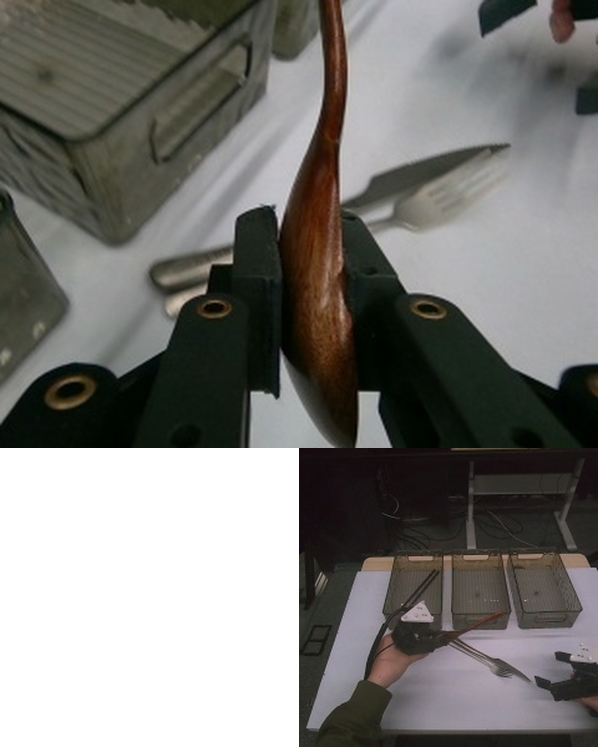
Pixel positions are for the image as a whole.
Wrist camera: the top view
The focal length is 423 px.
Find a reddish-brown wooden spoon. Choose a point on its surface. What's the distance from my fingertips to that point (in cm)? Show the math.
Where the fingertips would meet: pixel (294, 243), depth ≈ 11.4 cm
Reddish-brown wooden spoon: pixel (317, 274), depth ≈ 8.0 cm
Forward = object depth - fingertip depth = 8.0 - 11.4 = -3.4 cm
Right of the fingertips ≈ 0.2 cm
Down from the fingertips ≈ 0.4 cm
Distance = √(forward² + right² + down²) = √((-3.4)² + 0.2² + 0.4²) = 3.4 cm
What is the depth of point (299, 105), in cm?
28.0
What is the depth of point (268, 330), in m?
0.08
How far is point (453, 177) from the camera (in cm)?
25.4
